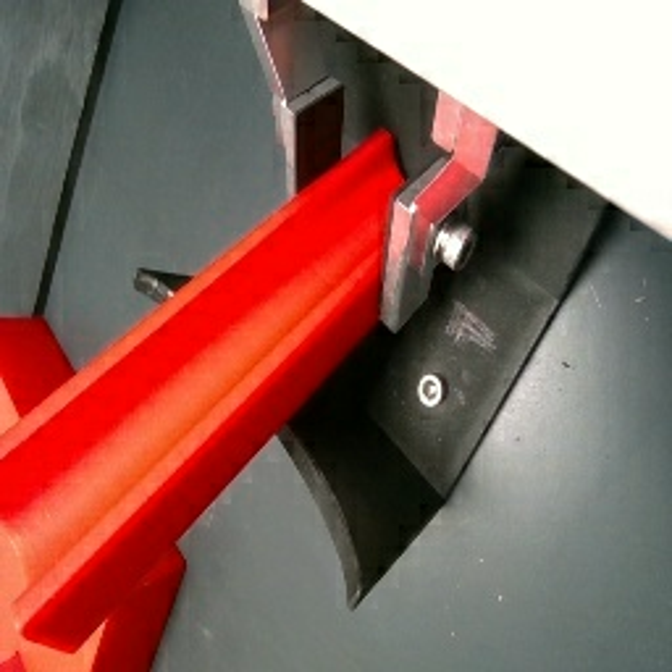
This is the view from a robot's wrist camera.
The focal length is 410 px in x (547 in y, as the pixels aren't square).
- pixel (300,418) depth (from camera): 0.146 m.
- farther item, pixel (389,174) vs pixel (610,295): Pixel (389,174).
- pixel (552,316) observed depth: 0.146 m.
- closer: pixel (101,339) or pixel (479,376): Pixel (479,376).
